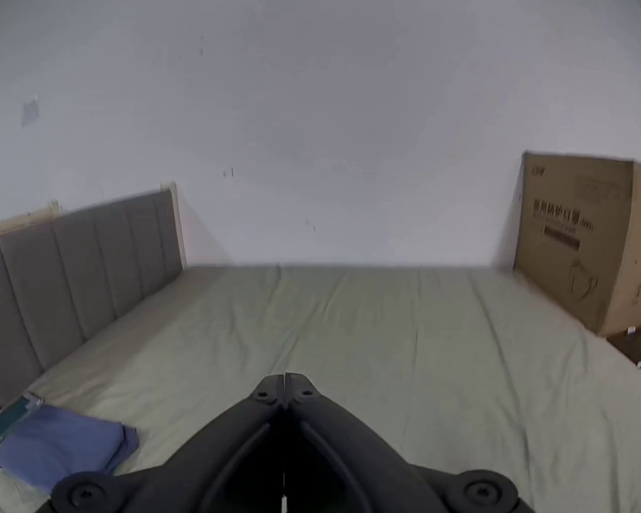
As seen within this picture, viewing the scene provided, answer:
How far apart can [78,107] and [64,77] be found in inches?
10.49

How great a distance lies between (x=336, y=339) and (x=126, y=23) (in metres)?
1.65

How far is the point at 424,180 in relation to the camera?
1069mm

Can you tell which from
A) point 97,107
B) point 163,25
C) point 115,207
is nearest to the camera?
point 115,207

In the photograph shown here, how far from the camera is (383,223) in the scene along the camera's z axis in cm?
113.0

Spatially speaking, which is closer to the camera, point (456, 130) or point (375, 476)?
point (375, 476)

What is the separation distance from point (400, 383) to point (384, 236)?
0.71 metres

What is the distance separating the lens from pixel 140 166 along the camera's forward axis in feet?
3.61

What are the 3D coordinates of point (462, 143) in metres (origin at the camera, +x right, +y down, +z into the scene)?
(0.571, -0.439, 1.013)

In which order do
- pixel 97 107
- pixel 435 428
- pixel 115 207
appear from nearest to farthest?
pixel 435 428, pixel 115 207, pixel 97 107

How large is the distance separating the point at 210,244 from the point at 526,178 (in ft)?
4.58

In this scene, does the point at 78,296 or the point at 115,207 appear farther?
the point at 115,207

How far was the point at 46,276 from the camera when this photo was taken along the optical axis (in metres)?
0.47

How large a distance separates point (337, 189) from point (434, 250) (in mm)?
474

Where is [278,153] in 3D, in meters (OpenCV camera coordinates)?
(-0.157, -0.402, 1.069)

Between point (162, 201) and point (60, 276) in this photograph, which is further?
point (162, 201)

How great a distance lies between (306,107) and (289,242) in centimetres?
54.4

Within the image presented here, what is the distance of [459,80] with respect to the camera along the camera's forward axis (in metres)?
0.93

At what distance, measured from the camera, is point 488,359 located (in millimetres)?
563

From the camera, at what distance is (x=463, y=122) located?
0.99 meters

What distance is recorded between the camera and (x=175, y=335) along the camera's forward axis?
0.66 metres

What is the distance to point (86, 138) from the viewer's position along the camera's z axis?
3.466ft

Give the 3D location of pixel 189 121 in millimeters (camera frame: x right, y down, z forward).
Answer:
(-532, -569, 1036)
